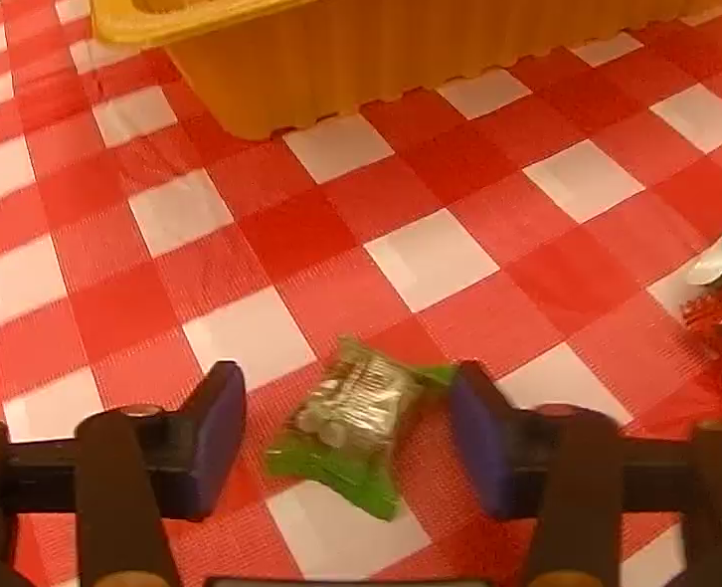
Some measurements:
<question>Need depth of point <231, 99> from the camera.</question>
<answer>0.215 metres</answer>
<question>How far is point <205, 111> located from point <631, 7>?</question>
<answer>0.159 metres</answer>
<question>Say which is more distant from the camera: point <8, 79> or point <411, 542>.</question>
<answer>point <8, 79></answer>
<question>I want to know how far point <129, 43> is from point <231, 99>.</question>
<answer>0.049 metres</answer>
